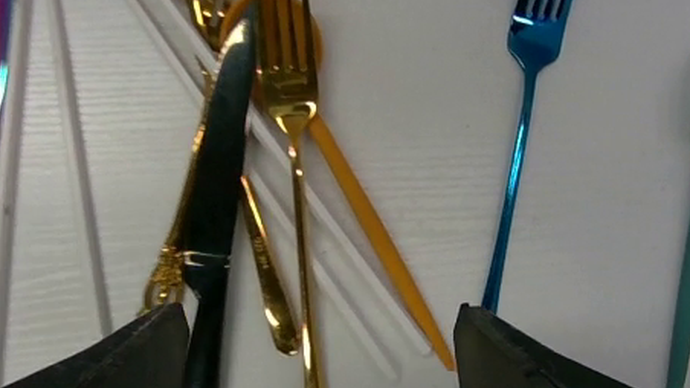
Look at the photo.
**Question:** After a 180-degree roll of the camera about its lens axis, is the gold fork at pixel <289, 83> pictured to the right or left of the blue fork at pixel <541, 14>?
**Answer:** right

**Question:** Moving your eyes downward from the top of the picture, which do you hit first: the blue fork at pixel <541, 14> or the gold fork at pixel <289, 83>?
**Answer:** the blue fork

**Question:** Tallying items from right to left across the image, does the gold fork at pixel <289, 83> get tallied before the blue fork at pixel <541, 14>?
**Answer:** no

